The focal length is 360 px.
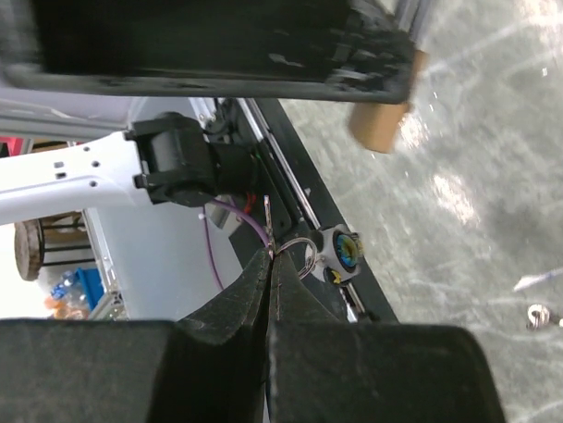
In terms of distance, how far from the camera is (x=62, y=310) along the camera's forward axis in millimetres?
1857

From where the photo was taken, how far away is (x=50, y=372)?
32mm

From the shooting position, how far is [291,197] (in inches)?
16.58

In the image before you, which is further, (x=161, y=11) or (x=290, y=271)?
(x=290, y=271)

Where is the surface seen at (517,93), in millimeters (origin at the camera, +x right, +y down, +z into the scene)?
(176, -88, 266)

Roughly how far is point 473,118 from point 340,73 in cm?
25.2

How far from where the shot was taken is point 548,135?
254mm

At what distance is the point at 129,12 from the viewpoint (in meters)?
0.077

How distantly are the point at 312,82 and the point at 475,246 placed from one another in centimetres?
26.3

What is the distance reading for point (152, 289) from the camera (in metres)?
0.656

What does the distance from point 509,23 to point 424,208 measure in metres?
0.154

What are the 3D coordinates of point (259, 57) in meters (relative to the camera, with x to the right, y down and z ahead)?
(-0.005, -0.035, 0.082)

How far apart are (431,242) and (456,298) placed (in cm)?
5.0

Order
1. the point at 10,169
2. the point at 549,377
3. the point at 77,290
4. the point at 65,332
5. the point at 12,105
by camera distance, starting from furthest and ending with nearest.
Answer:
the point at 77,290
the point at 12,105
the point at 10,169
the point at 549,377
the point at 65,332

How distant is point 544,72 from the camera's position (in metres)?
0.254

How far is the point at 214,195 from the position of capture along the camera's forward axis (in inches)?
15.34

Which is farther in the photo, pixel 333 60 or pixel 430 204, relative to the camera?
pixel 430 204
